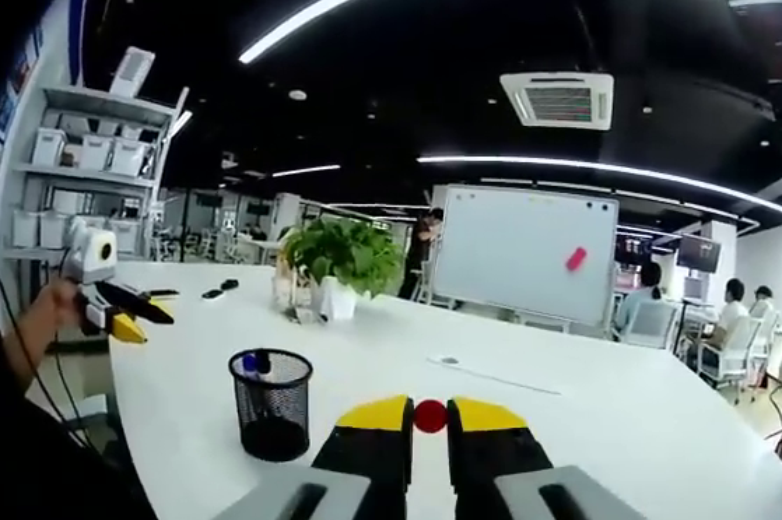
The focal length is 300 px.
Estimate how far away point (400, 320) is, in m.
0.982
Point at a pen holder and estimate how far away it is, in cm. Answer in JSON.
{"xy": [272, 378], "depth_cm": 23.2}
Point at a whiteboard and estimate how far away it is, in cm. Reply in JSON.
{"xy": [507, 245], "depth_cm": 141.8}
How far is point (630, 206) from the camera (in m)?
4.507
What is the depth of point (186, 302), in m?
0.681
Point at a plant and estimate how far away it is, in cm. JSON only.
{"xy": [351, 252], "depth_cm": 77.4}
